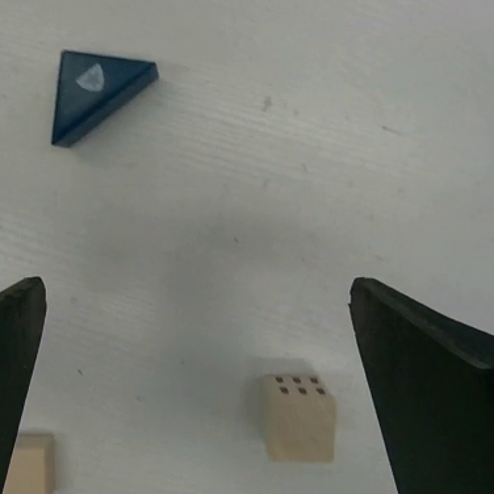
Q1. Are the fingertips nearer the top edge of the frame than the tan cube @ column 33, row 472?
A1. Yes.

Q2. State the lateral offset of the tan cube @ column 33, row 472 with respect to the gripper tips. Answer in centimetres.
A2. Roughly 8.0 centimeters left for the tan cube @ column 33, row 472.

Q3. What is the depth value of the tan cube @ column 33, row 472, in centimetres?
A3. The camera is 23.9 centimeters from the tan cube @ column 33, row 472.

